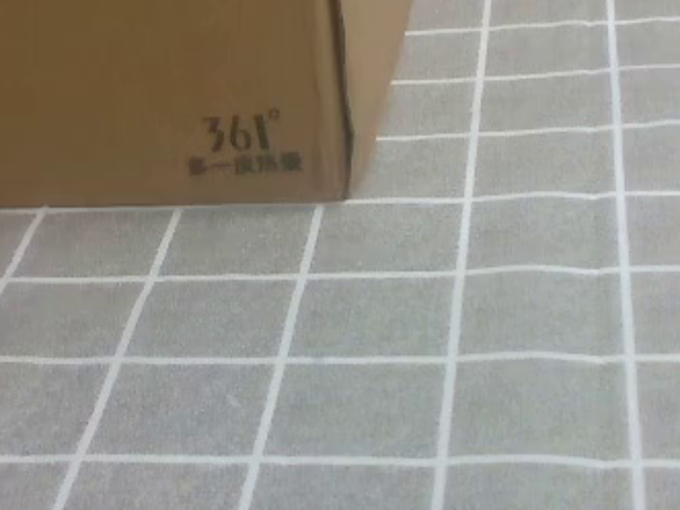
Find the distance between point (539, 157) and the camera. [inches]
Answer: It's about 16.3 inches away.
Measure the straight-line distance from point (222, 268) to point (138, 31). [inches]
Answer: roughly 2.9 inches
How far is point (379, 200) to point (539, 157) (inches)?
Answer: About 2.2 inches.
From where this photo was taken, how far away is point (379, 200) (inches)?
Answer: Around 16.0 inches.
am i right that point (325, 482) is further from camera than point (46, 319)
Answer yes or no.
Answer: no
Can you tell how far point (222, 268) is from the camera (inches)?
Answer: 15.2 inches, roughly.
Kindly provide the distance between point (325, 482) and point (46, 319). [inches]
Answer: Best guess: 4.5 inches.
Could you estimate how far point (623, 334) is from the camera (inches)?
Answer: Maybe 13.4 inches.
